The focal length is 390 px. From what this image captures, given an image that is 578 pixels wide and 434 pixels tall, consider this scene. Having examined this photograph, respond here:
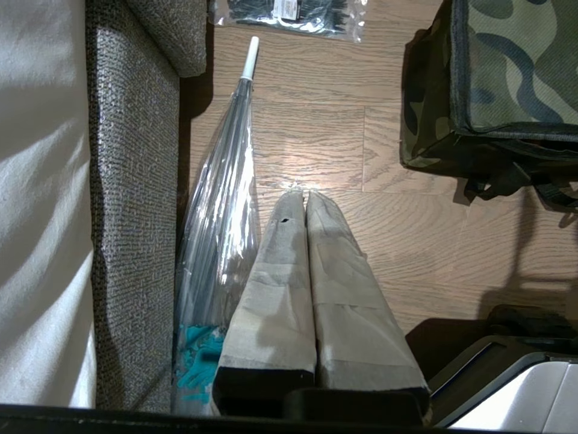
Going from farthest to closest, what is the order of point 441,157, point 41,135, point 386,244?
point 386,244 > point 441,157 > point 41,135

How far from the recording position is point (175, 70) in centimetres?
44.5

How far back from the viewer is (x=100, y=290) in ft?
0.914

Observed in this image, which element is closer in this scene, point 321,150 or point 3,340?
point 3,340

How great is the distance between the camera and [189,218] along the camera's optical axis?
22.05 inches

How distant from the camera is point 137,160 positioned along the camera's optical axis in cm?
33.0

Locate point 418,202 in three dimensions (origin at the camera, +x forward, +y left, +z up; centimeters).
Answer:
(60.5, -19.8, 2.1)

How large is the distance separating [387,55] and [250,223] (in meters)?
0.338

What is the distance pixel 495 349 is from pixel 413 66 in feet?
1.351

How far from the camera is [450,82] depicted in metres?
0.448

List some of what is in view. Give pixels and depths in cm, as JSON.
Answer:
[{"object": "bag", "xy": [543, 66], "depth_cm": 42.6}]

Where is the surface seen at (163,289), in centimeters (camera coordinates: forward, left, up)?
(42.0, 14.0, -8.1)

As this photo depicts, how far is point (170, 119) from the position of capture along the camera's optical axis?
0.438m

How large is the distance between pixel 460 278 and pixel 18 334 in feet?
1.901

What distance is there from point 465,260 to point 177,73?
1.610 ft

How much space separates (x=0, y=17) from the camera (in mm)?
172

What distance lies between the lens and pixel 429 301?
1.976ft

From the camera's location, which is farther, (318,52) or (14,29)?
(318,52)
